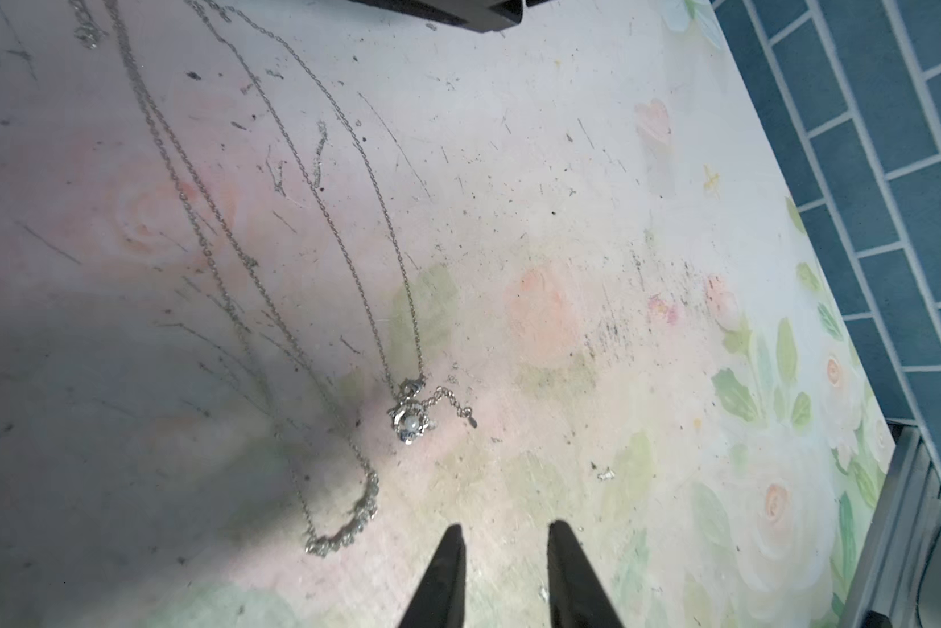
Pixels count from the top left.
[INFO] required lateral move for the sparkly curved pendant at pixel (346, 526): left
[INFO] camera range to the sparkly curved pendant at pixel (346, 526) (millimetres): 137
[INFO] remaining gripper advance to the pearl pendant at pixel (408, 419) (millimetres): 56
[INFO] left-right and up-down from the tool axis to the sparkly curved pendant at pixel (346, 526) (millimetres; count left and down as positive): (58, 39)
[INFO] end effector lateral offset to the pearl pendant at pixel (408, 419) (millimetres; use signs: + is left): 40
